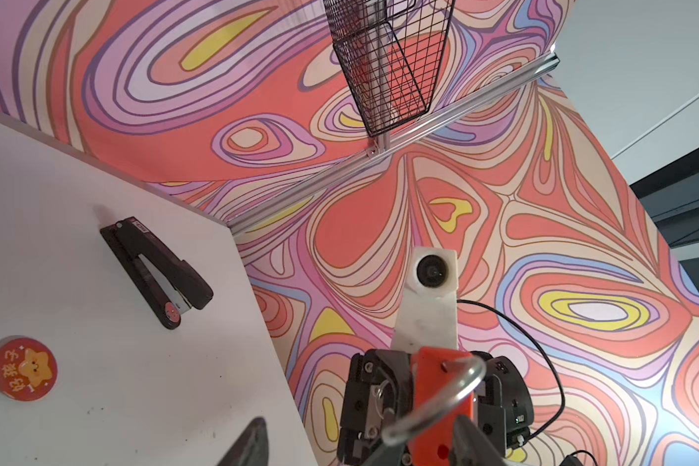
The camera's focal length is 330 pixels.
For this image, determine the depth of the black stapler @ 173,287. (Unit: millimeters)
Roughly 464 mm
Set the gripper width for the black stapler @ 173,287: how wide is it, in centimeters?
Roughly 6.2 cm
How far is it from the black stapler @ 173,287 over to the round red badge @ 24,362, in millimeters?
Roughly 195 mm
